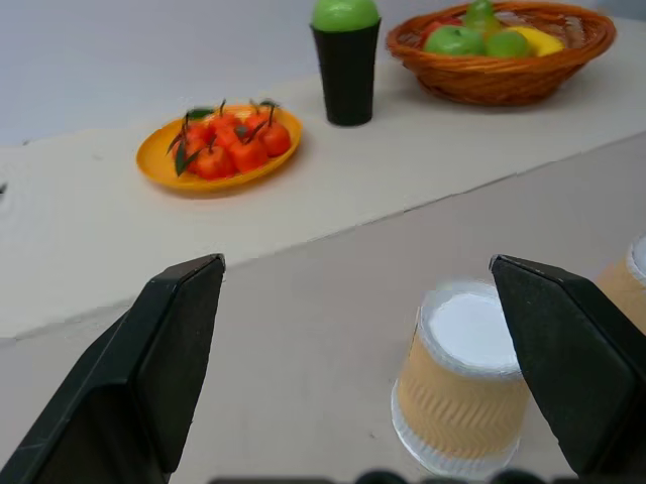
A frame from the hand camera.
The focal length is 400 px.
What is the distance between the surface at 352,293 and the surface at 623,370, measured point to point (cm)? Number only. 24.6
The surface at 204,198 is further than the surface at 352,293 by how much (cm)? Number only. 11.3
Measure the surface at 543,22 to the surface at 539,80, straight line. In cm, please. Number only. 21.1
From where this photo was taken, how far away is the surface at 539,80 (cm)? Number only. 45.8
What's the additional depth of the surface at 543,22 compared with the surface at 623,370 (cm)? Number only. 53.0
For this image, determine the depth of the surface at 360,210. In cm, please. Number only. 38.2
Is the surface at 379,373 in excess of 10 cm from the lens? Yes
